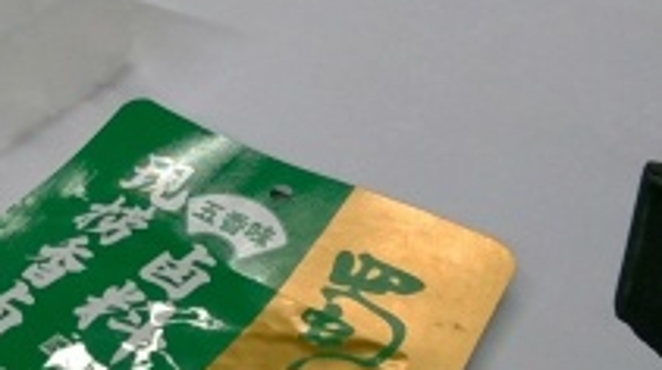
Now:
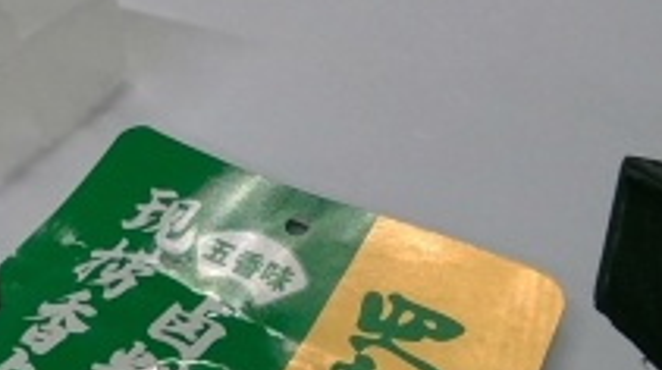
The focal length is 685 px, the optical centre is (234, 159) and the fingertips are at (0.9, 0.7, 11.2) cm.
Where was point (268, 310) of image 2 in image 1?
[249, 262]
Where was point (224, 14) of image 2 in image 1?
[226, 9]
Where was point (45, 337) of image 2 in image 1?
[44, 273]
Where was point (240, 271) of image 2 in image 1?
[225, 228]
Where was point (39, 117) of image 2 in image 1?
[48, 86]
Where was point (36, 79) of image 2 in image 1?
[48, 50]
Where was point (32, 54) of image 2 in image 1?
[47, 25]
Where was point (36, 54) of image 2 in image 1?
[50, 26]
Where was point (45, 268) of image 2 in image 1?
[48, 217]
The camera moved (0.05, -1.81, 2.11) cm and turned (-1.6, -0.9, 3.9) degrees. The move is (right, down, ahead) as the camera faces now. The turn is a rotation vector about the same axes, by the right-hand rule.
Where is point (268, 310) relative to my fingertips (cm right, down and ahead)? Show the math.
In image 1: (249, 262)
Lens distortion: small
With the camera's turn undone = (249, 262) rotated by (1.6, 0.9, -3.9) degrees = (266, 241)
Disparity in y = 241 − 310 = -69 px
Pixels from centre = 241 − 159 = 82 px
Depth = (focal length × move down − pixels from centre × move ahead) / disparity = (685 × (-1.81) − 82 × 2.11) / (-69) = (-1239.85 − 173.02) / (-69) = -1412.87 / (-69) = 20.5 cm
Right of the camera = (x − centre x) × depth / focal length = (268 − 234) × 20.5 / 685 = 1.0 cm
Down from the camera = (y − centre y) × depth / focal length = (310 − 159) × 20.5 / 685 = 4.5 cm
From the fingertips = (right, down, depth) − fingertips = (1.0, 4.5, 20.5) − (0.9, 0.7, 11.2) = (0.1, 3.8, 9.3) cm
Between the fingers? no
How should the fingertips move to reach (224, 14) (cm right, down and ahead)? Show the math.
In image 1: (226, 9)
Lens distortion: small
With the camera's turn undone = (226, 9) rotated by (1.6, 0.9, -3.9) degrees = (226, -11)
Disparity in y = -11 − 14 = -25 px
Pixels from centre = -11 − 159 = -170 px
Depth = (focal length × move down − pixels from centre × move ahead) / disparity = (685 × (-1.81) − (-170) × 2.11) / (-25) = (-1239.85 − (-358.7)) / (-25) = -881.15 / (-25) = 35.2 cm
Right of the camera = (x − centre x) × depth / focal length = (224 − 234) × 35.2 / 685 = -0.5 cm
Down from the camera = (y − centre y) × depth / focal length = (14 − 159) × 35.2 / 685 = -7.5 cm
From the fingertips = (right, down, depth) − fingertips = (-0.5, -7.5, 35.2) − (0.9, 0.7, 11.2) = (-1.4, -8.2, 24.0) cm
Between the fingers? no
